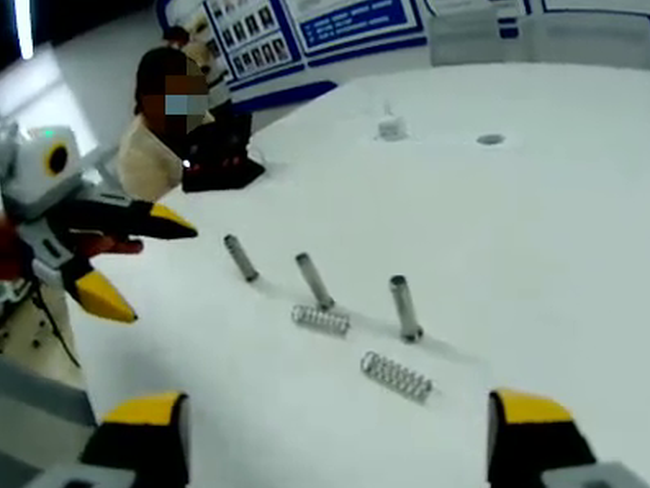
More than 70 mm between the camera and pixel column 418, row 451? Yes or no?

yes

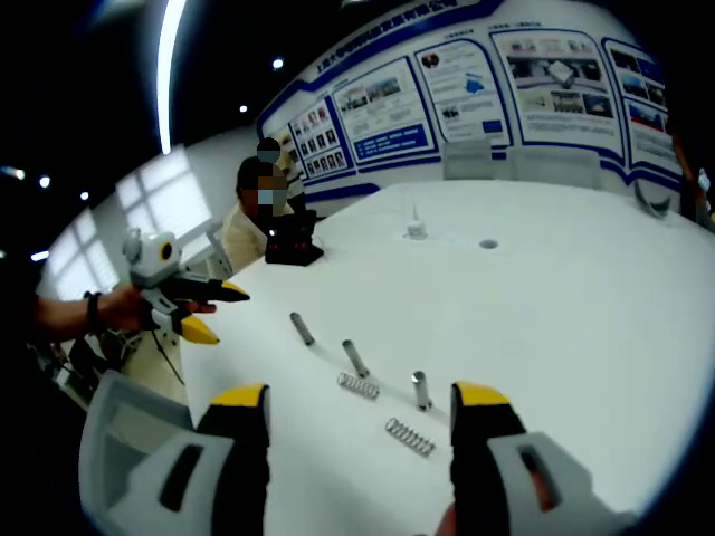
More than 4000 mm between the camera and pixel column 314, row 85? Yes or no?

no

